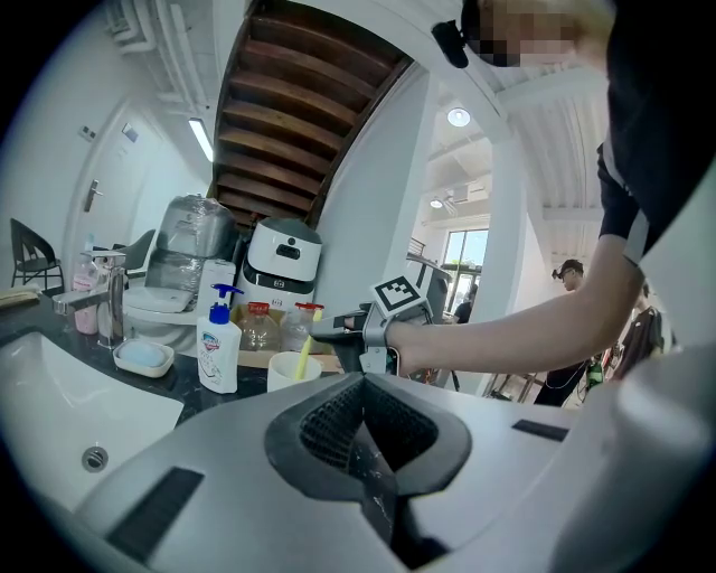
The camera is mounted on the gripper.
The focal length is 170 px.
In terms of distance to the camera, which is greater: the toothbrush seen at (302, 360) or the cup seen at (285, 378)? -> Farther: the toothbrush
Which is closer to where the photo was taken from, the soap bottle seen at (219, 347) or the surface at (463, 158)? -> Going with the soap bottle seen at (219, 347).
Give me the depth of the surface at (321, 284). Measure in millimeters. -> Maybe 1379 millimeters.
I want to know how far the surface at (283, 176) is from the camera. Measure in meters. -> The surface at (283, 176) sits about 1.540 meters away.
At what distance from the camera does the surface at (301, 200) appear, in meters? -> 1.864 meters from the camera.
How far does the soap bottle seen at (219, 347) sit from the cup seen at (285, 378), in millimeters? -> 107 millimeters
